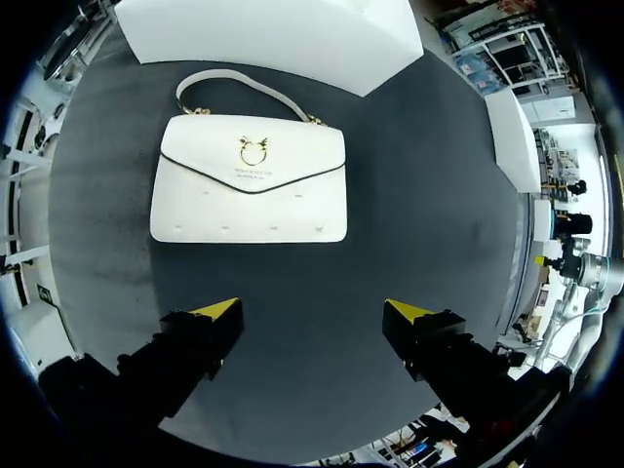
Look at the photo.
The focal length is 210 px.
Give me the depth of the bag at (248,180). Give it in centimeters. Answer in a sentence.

It's 18.2 centimeters away.

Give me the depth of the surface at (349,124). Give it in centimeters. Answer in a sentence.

It's 27.8 centimeters away.

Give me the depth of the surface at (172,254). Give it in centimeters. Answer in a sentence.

It's 21.7 centimeters away.

